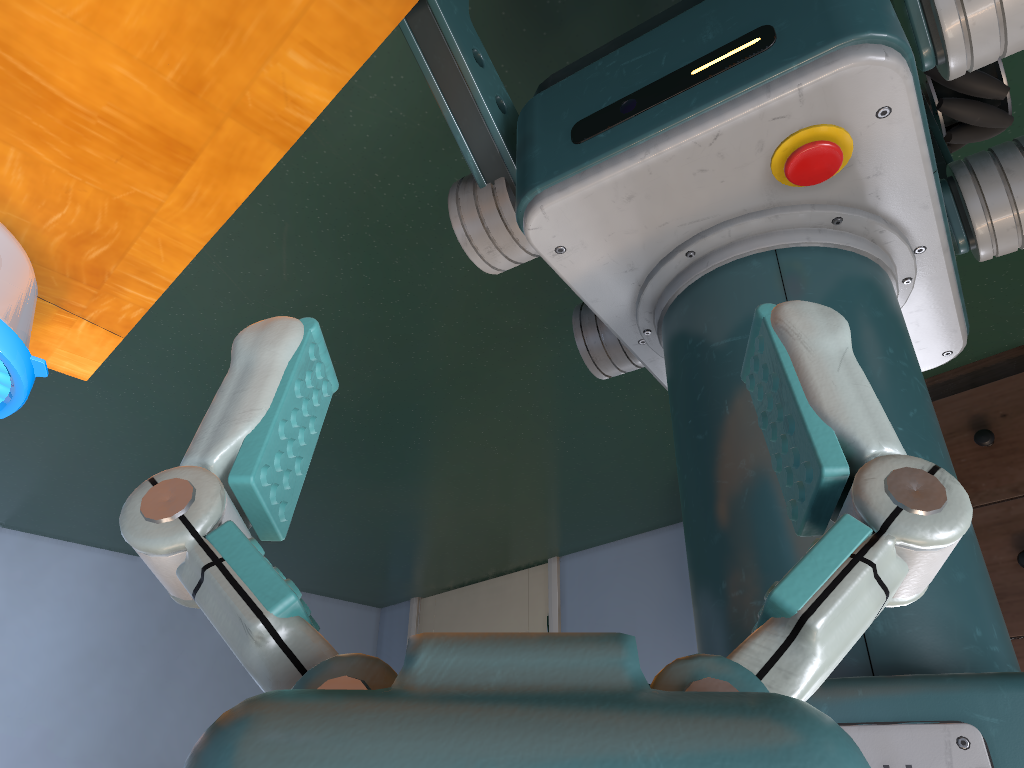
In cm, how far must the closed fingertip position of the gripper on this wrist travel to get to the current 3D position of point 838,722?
25.8

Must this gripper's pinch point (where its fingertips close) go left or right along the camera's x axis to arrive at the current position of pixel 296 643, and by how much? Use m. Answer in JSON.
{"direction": "left", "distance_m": 0.028}

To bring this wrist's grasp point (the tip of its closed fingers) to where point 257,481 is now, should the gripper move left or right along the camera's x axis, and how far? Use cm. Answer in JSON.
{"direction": "left", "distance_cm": 3.8}

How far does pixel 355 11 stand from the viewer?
37.1cm

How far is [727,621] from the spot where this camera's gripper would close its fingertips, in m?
0.335

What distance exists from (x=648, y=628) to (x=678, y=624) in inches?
4.44

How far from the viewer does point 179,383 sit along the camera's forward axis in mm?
1585

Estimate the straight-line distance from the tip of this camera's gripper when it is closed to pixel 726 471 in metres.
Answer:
0.342

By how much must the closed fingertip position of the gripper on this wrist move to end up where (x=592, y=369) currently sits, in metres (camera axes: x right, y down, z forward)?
(0.082, -0.008, 0.638)

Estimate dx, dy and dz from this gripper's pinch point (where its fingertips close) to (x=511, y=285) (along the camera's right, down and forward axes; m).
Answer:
(-0.005, -0.170, 1.154)

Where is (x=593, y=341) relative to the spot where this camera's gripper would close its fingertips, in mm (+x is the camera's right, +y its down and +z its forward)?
(81, -37, 621)

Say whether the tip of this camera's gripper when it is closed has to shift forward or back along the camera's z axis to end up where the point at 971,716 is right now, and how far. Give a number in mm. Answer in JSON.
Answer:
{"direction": "forward", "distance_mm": 155}

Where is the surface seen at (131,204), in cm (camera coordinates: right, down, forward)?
(-26.4, -12.5, 49.3)

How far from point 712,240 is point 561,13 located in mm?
489

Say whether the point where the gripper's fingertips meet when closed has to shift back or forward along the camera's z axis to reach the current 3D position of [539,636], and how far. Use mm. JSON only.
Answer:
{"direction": "back", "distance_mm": 54}

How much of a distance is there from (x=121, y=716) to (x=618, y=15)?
8.944ft

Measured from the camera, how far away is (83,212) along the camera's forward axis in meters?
0.499

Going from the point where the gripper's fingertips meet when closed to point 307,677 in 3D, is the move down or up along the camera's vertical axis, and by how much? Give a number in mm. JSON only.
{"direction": "down", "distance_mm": 37}

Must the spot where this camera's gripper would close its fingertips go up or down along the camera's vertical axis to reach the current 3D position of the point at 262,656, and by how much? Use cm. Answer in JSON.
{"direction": "down", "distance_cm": 3.7}

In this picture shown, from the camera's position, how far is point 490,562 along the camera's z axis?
2.707 m
